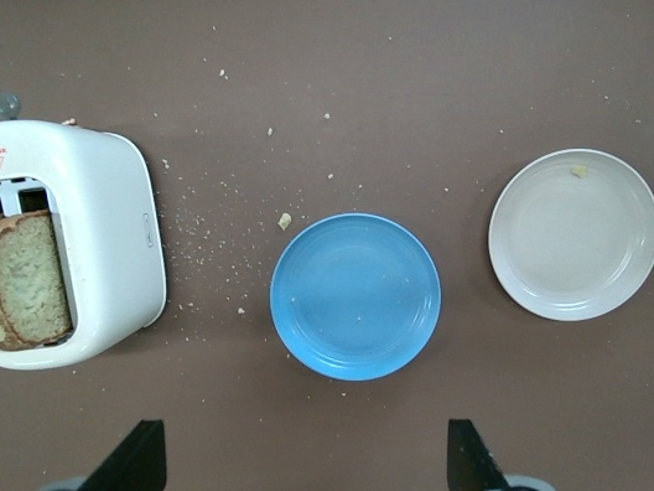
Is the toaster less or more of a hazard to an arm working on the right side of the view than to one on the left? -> Less
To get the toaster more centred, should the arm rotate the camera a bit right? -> No
